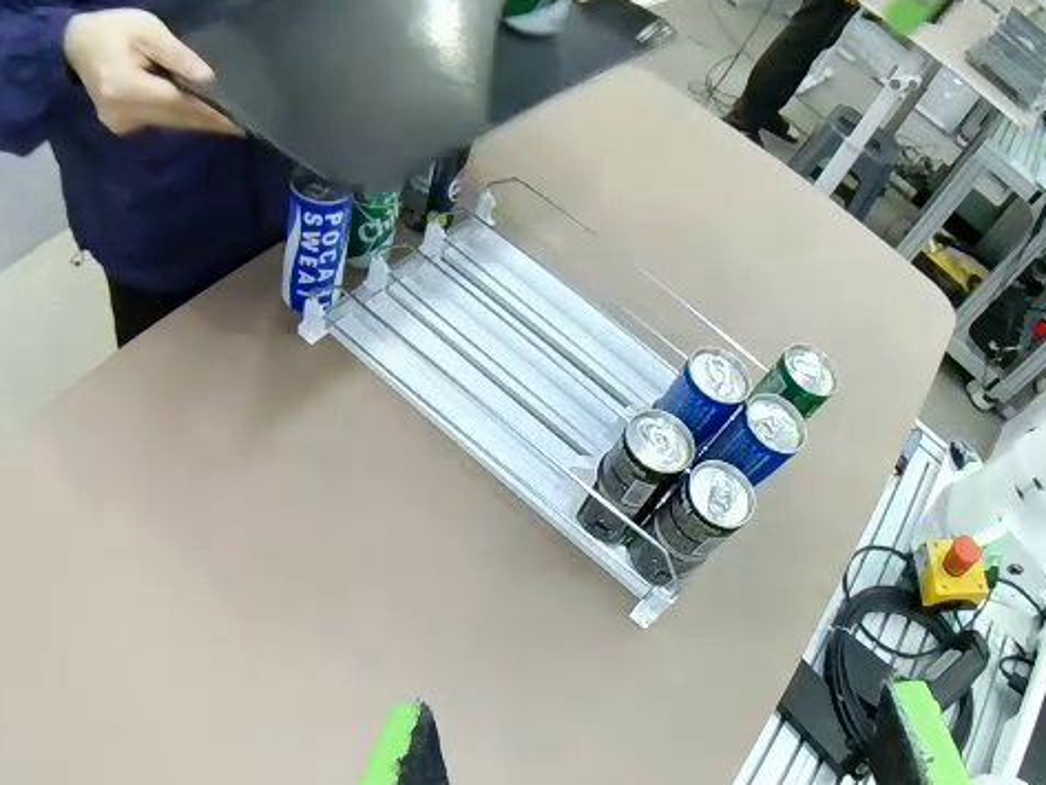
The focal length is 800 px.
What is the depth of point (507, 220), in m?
0.794
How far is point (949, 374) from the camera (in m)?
2.507
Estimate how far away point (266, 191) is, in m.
0.697
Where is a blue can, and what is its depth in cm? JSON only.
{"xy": [317, 242], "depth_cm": 58.7}
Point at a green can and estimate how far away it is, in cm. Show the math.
Position in the image: (803, 377)
Edge pixels: (776, 364), (824, 404)
Size in the image = √((824 - 776)² + (404 - 364)²) = 62 px
Real size ≈ 4.9 cm
Depth = focal length · real size / size in the image = 800 · 4.9 / 62 = 63.2 cm
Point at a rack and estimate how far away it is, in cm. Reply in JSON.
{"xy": [534, 363], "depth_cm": 70.4}
